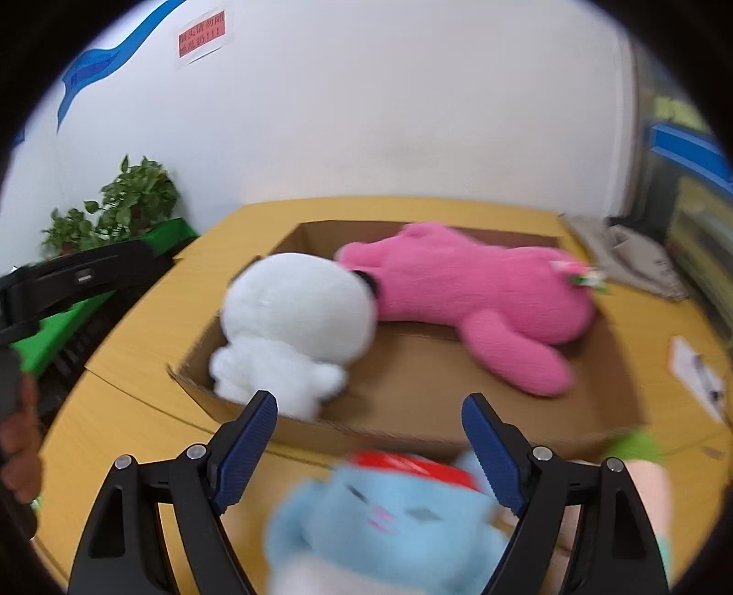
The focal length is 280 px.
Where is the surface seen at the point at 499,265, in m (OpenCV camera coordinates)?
(0.149, -0.058, 0.294)

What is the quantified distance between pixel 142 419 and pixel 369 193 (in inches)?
33.71

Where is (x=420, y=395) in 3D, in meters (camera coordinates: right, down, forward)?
(0.053, 0.079, 0.275)

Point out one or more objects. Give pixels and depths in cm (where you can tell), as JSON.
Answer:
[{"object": "red cap", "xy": [414, 466]}, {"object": "open cardboard box", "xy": [412, 430]}, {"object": "white plush", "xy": [293, 320], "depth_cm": 24.0}, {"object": "pink plush", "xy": [481, 293], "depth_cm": 29.6}]

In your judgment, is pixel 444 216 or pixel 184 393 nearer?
pixel 184 393

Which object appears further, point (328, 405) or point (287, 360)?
point (328, 405)

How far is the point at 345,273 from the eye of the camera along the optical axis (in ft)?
0.854

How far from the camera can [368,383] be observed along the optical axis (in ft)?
0.956

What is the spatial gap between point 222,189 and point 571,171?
1.249 meters

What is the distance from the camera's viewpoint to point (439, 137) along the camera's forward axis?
2.296ft

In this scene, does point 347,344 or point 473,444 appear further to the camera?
point 347,344

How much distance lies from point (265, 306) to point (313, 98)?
2.598 ft

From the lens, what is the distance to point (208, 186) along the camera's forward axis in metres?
0.910

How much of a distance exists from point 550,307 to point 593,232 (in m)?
0.482

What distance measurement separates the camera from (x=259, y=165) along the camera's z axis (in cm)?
84.1

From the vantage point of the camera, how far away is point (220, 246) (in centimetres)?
59.9

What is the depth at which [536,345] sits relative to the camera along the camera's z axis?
0.269 meters

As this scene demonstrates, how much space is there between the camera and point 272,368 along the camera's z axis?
22.6cm
